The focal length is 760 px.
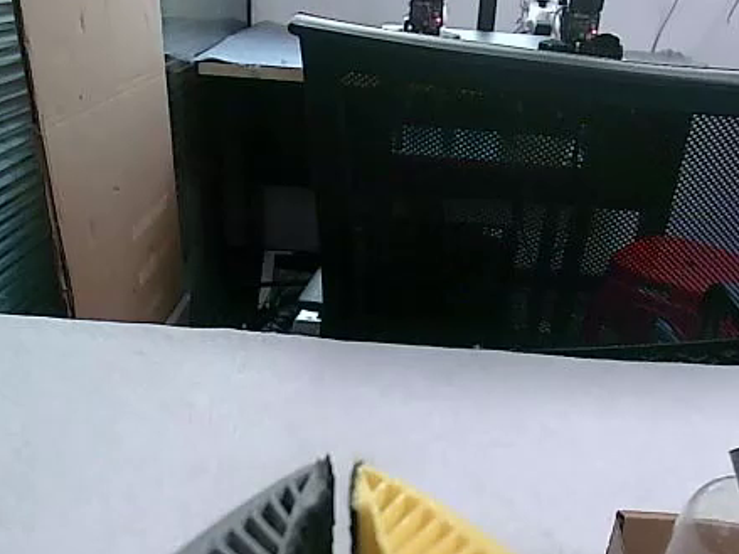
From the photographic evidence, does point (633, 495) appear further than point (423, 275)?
No

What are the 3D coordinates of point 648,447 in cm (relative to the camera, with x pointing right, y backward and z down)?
(17.6, -46.8, 10.7)

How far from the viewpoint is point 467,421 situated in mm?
488

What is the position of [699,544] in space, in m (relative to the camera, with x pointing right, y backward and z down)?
(0.124, -0.277, 0.100)

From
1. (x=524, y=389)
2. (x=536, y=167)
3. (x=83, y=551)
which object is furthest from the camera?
(x=536, y=167)

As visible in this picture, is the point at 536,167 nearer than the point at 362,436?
No

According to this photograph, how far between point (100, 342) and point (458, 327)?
1.263 ft

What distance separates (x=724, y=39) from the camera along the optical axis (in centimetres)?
205.9

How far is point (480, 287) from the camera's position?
0.786 meters

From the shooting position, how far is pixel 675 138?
67.9 centimetres

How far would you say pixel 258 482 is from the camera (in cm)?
43.0

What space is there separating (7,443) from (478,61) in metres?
0.446

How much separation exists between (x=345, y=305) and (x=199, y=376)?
31.0 cm

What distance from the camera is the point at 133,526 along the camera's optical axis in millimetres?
396

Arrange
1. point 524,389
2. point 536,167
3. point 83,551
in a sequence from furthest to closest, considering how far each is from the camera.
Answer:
1. point 536,167
2. point 524,389
3. point 83,551

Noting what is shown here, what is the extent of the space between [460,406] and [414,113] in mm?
312

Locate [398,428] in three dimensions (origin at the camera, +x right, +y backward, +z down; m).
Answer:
(0.018, -0.481, 0.097)

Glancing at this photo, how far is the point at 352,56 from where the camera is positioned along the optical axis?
639 millimetres

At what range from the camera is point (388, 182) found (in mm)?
744

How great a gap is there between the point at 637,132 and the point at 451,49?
18.9 cm

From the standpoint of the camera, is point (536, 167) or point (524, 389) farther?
point (536, 167)

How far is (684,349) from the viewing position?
777 millimetres

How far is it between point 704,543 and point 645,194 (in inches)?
19.31
